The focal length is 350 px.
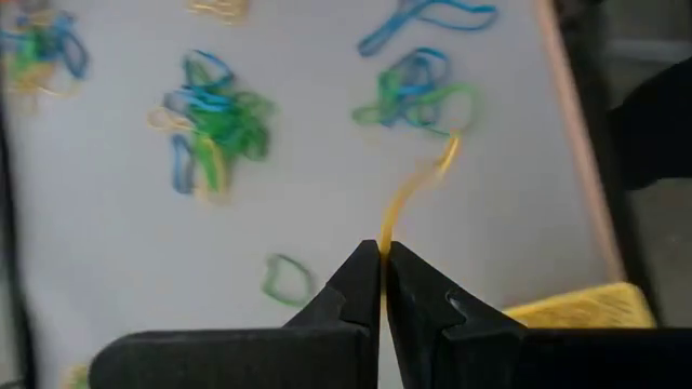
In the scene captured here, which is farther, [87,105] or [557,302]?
[87,105]

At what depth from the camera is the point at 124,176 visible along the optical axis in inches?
17.85

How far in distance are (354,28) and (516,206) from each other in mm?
252

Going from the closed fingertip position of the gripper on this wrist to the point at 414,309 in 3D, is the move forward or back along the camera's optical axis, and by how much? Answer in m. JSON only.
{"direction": "back", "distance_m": 0.040}

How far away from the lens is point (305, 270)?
387mm

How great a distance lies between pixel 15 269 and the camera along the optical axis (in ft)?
1.619

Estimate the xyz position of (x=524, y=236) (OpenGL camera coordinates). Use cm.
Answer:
(16.8, -3.7, -33.2)

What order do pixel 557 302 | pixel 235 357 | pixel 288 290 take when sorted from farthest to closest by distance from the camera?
pixel 288 290 > pixel 557 302 > pixel 235 357

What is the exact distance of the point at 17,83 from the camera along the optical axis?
19.72 inches

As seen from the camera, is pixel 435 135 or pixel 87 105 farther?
pixel 87 105

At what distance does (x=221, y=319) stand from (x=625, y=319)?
39.6 cm

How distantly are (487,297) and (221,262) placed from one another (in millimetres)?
296

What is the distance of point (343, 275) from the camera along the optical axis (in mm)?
81

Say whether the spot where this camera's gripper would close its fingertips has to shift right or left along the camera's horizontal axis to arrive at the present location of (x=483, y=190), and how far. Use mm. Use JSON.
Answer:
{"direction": "right", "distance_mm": 122}

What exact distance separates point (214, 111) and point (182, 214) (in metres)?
0.133

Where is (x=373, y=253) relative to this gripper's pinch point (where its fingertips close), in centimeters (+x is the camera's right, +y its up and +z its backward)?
(-0.4, 0.4, 1.5)

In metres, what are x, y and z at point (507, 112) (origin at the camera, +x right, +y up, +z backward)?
(0.154, 0.083, -0.339)

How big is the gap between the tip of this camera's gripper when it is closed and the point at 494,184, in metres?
0.268

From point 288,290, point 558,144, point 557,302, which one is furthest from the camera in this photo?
point 288,290

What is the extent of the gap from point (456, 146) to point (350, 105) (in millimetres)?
120

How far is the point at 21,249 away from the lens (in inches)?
19.47

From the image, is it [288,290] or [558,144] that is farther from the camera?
[288,290]

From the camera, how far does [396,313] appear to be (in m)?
0.087

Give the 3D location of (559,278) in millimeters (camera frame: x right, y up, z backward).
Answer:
(196, -75, -324)

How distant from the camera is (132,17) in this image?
45.7 centimetres

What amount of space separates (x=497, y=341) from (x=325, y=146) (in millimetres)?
357

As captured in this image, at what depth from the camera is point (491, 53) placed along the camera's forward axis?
0.344m
